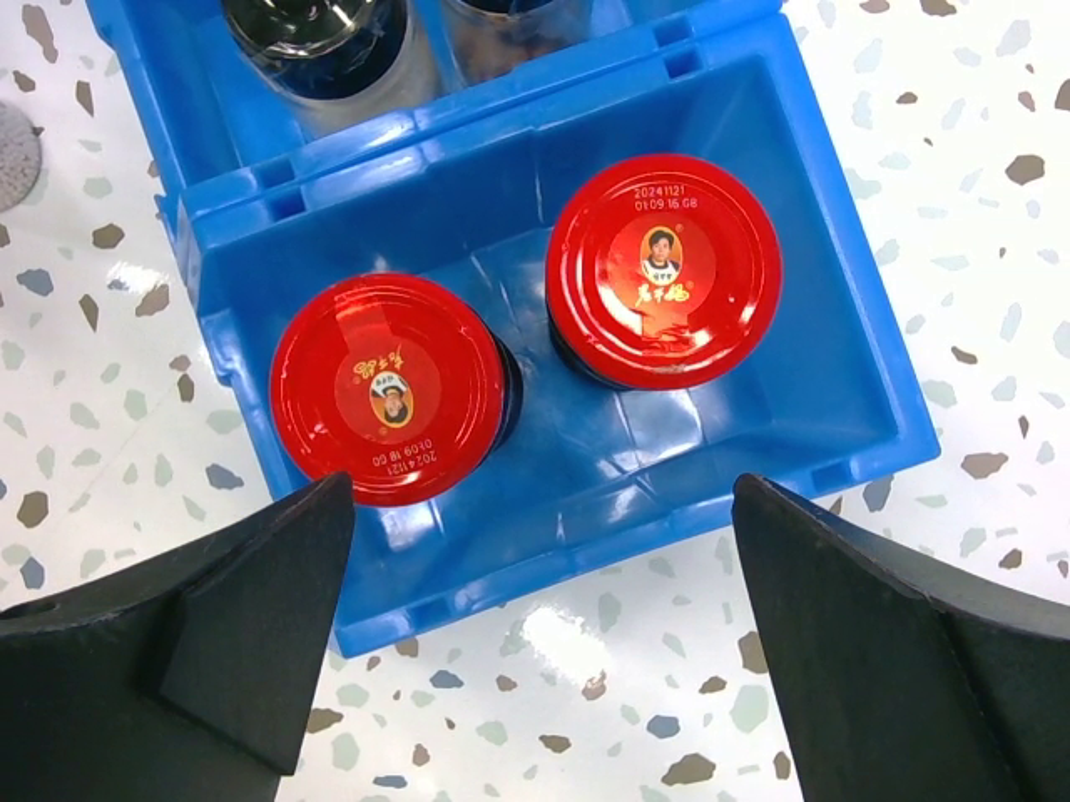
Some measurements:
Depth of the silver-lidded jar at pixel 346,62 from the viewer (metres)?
Approx. 0.214 m
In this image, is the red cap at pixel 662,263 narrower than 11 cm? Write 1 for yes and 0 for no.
1
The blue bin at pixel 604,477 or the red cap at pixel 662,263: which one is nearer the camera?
The red cap
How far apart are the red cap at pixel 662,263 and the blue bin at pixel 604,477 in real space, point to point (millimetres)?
Approx. 154 mm
